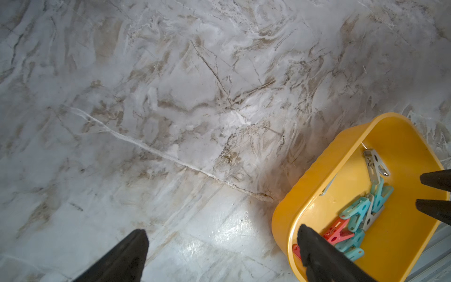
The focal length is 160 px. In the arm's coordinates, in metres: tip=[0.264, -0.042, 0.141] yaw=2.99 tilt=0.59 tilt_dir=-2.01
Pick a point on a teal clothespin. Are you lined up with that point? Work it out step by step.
Teal clothespin: pixel (354, 242)
Where the gripper would land: (206, 193)
Error right in the image ≈ 0.233 m
Error up in the image ≈ -0.079 m
Image right, in the arm's axes = (cos(yaw), sin(yaw)) = (cos(2.99), sin(2.99)) = (-0.989, 0.151)
Image up, in the arm's axes = (-sin(yaw), cos(yaw)) = (-0.151, -0.989)
Move = error right · image right + error up · image up = 0.233 · (-0.989, 0.151) + (-0.079) · (-0.151, -0.989) = (-0.219, 0.113) m
Target = tip + move = (0.264, -0.042) + (-0.219, 0.113) = (0.045, 0.071) m
Length of the move = √((-0.219)² + 0.113²) = 0.246 m
Lined up (within 0.02 m)? 0.246 ≥ 0.02, so no
